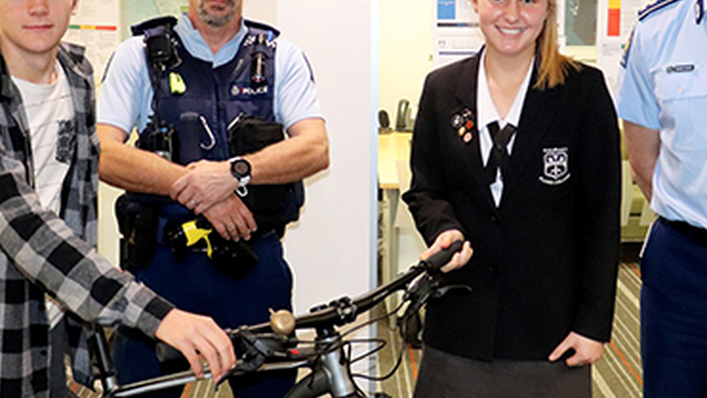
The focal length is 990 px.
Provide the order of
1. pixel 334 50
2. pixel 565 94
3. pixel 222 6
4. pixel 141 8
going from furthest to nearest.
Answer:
pixel 141 8 → pixel 334 50 → pixel 222 6 → pixel 565 94

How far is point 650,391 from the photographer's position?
2444mm

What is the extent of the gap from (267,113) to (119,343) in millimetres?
688

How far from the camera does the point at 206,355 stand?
158 cm

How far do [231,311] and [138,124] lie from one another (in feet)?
1.78

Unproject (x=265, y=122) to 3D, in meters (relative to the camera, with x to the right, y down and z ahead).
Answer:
(-0.22, -0.19, 2.49)

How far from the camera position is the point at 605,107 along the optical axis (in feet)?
6.83

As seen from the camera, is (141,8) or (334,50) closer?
(334,50)

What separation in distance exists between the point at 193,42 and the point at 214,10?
12 centimetres

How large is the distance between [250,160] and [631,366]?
192 cm

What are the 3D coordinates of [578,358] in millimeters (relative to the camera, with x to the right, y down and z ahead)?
(483, 343, 2109)

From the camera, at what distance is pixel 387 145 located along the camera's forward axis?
327 cm

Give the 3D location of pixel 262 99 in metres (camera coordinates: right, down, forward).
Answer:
(-0.24, -0.26, 2.55)

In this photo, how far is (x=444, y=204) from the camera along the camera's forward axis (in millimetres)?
2150

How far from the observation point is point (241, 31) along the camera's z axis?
2.58 m

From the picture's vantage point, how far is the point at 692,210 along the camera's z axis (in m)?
2.31

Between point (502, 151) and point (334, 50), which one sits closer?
point (502, 151)

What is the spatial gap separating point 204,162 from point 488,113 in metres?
0.72

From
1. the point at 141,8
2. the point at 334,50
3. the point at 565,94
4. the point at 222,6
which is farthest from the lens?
the point at 141,8

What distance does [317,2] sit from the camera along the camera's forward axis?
3.11 metres

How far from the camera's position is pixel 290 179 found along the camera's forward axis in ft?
8.19

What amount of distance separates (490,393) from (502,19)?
0.80 meters

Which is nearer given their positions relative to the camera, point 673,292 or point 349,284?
point 673,292
